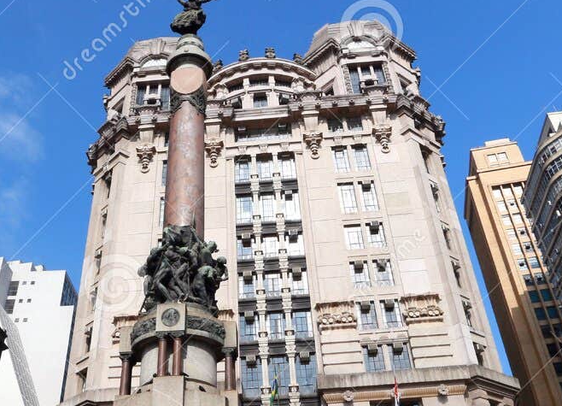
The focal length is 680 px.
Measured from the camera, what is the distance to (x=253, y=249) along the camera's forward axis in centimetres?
4165

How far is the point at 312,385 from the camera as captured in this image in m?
36.0

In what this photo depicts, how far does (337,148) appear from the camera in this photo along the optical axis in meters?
46.2

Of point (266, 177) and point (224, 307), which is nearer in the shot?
point (224, 307)

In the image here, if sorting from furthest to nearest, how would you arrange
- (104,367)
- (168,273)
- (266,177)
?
(266,177) → (104,367) → (168,273)

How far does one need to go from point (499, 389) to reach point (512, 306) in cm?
4994

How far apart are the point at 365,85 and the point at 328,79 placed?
354 cm

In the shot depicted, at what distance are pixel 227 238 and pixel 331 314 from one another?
811 cm

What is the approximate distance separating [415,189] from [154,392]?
99.9 feet

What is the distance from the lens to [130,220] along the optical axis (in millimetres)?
42893

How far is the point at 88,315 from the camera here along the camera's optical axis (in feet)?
131

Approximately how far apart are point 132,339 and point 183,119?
715 centimetres

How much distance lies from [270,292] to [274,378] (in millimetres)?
5401

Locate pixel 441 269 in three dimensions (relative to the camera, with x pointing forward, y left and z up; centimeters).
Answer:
(3915, -898, -370)

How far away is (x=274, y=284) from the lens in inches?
1583

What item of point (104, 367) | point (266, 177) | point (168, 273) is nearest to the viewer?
point (168, 273)

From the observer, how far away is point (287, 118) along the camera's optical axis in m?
47.5

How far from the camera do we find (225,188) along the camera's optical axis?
4405 cm

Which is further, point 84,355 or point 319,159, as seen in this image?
point 319,159

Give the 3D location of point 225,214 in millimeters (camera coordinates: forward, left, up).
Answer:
(42743, 3580, -661)

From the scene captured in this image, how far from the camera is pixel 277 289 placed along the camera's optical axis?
1572 inches

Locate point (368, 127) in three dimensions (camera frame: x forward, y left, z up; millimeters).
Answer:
(46789, -5890, 5173)

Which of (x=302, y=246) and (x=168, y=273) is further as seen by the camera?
(x=302, y=246)
